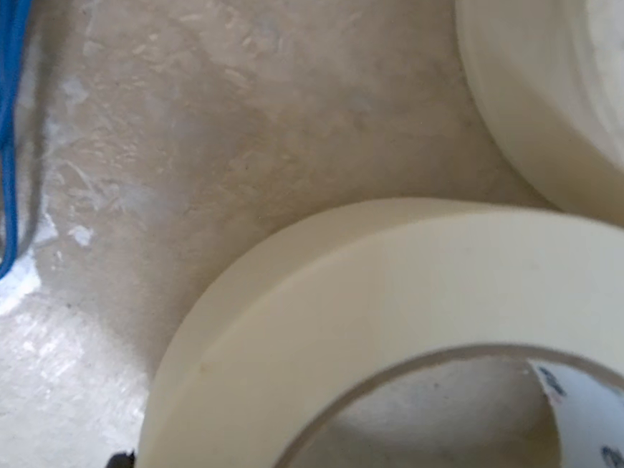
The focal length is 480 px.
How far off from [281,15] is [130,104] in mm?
39

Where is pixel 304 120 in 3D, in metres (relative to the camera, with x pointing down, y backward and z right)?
(-0.025, -0.113, -0.003)

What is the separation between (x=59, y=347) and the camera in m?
0.11

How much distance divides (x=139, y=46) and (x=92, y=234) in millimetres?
43

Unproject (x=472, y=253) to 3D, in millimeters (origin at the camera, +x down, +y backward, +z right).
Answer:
(2, -78, 22)

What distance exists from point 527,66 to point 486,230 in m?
0.04

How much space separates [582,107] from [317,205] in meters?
0.05

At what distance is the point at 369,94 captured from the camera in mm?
115

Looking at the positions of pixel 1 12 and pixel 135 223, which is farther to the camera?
pixel 135 223

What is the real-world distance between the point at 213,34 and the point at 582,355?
8.7 centimetres

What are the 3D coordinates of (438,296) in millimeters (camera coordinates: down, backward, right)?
(8, -78, 17)

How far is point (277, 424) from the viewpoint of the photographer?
7.4cm

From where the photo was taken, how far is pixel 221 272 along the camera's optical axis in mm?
115

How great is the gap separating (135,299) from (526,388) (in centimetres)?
10.0

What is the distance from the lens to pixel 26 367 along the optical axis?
0.11 m

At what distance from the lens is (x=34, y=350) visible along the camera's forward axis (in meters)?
0.11

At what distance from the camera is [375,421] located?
13.2 cm

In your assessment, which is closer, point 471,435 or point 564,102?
point 564,102

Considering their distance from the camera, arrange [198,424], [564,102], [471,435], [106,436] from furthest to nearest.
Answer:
[471,435] → [106,436] → [564,102] → [198,424]

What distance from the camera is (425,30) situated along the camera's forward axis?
115mm

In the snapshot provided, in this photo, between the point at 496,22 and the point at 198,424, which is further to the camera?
the point at 496,22

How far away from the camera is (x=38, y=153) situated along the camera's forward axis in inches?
3.93

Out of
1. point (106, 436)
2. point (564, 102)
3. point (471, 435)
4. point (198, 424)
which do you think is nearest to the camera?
point (198, 424)
